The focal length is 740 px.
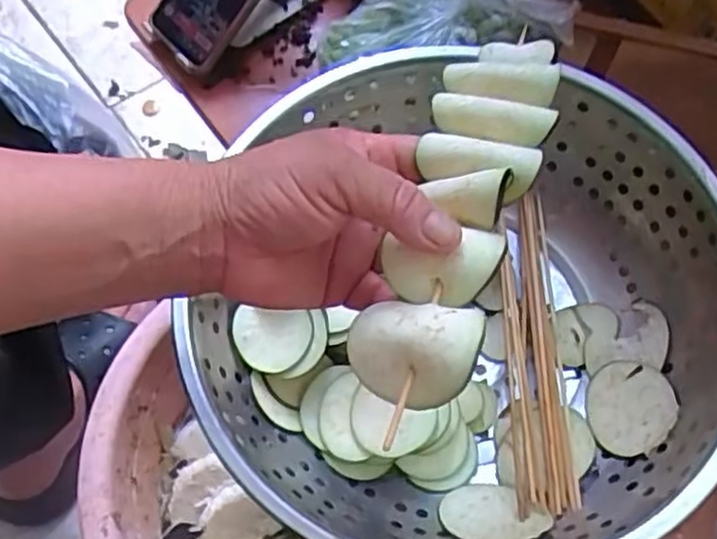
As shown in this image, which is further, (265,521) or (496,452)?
(265,521)

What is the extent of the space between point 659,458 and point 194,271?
29.2 centimetres

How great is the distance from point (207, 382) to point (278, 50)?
0.319 metres

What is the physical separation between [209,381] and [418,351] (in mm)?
178

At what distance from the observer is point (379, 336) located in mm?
310

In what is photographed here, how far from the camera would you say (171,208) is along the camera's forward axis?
304mm

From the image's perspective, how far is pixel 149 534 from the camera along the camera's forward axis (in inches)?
24.24

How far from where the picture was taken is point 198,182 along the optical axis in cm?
30.9

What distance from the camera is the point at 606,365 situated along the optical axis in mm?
497

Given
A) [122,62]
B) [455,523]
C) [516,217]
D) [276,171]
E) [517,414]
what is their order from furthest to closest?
[122,62] → [516,217] → [517,414] → [455,523] → [276,171]

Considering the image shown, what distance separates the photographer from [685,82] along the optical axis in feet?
1.741

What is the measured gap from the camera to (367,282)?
35.9 cm

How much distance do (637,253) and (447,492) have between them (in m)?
0.209

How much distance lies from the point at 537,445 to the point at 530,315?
0.302ft

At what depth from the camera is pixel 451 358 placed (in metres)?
0.285

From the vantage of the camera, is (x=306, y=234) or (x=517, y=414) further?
(x=517, y=414)

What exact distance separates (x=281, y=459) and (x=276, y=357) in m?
0.070

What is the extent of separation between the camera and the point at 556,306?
53.0 cm

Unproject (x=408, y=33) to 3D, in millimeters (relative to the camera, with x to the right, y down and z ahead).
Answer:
(40, -187, 592)

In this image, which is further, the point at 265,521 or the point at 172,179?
the point at 265,521

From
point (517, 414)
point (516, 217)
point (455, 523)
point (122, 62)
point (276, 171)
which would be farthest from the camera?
point (122, 62)

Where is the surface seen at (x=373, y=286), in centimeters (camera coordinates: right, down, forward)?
(0.7, 0.9, 36.0)

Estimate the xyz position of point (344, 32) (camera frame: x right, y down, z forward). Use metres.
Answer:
(-0.011, -0.191, 0.601)
